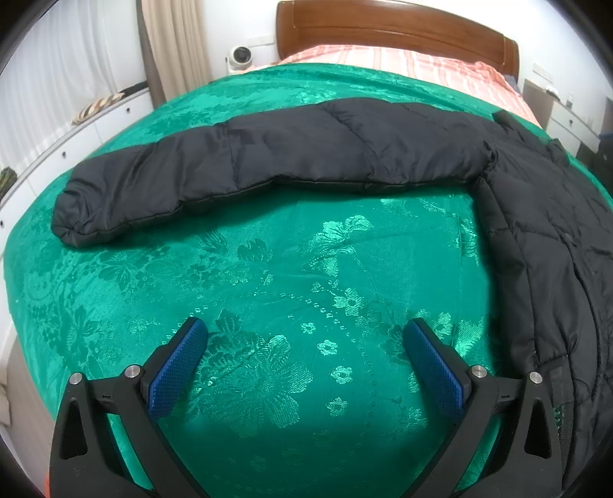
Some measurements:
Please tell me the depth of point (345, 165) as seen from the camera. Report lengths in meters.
~0.148 m

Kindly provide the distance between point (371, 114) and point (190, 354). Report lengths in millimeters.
~236 mm

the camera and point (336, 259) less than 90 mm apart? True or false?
false

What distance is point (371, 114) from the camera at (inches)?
~7.6 in

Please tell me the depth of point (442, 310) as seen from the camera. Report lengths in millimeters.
~105 mm

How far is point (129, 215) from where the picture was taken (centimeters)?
~13.1 cm

